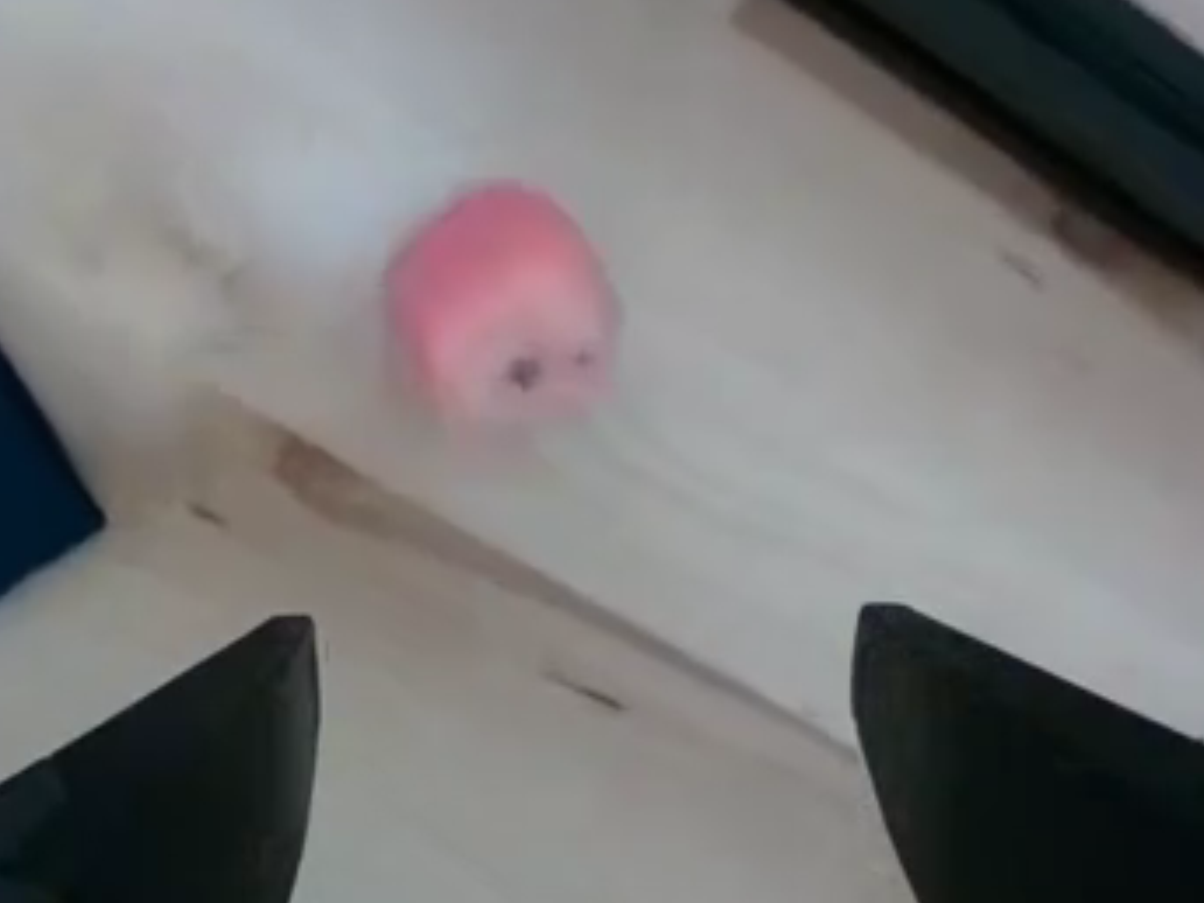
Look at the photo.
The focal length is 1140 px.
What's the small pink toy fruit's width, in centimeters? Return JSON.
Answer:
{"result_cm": 2.8}
